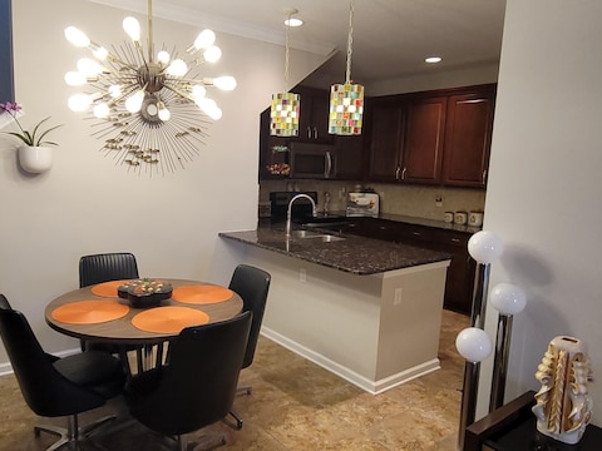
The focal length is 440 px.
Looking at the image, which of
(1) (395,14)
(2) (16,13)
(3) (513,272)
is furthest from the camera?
(1) (395,14)

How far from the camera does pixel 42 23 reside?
113 inches

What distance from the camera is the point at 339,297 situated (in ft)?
11.0

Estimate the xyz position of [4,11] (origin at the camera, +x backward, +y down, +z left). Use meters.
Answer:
(-3.49, -1.78, 2.47)

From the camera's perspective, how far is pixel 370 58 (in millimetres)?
4919

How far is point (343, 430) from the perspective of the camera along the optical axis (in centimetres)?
262

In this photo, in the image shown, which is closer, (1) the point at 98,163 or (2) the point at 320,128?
(1) the point at 98,163

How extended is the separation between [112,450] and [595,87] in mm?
2753

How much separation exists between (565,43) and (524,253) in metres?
0.85

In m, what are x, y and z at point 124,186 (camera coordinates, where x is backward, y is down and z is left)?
(-3.41, -0.31, 1.40)

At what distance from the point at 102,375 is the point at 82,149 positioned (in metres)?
1.76

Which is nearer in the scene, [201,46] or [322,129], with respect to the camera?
[201,46]

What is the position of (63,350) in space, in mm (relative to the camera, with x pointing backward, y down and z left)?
(-3304, 972, 1851)

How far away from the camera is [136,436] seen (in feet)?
7.86

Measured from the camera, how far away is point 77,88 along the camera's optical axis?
309 centimetres

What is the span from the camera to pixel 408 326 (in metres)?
3.26

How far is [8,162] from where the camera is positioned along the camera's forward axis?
2862 millimetres

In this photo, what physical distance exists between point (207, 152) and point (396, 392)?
2.43 metres

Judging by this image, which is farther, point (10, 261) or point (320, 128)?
point (320, 128)

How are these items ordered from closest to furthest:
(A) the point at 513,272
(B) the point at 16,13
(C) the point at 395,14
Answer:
(A) the point at 513,272 → (B) the point at 16,13 → (C) the point at 395,14

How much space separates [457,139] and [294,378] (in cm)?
327

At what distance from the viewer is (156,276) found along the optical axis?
12.0 ft

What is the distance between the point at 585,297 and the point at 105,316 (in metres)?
2.15
